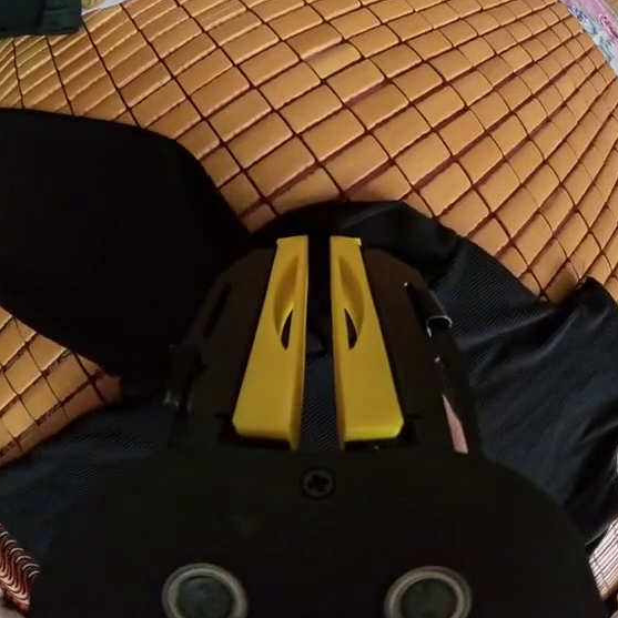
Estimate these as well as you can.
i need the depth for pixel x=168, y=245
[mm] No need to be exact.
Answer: 187
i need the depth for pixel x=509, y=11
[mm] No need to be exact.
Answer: 187
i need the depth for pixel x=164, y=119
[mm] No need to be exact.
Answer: 184
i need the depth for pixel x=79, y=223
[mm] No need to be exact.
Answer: 183
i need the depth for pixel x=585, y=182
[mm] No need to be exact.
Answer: 208
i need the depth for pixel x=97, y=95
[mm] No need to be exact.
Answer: 179
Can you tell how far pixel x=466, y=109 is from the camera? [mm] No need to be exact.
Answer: 194
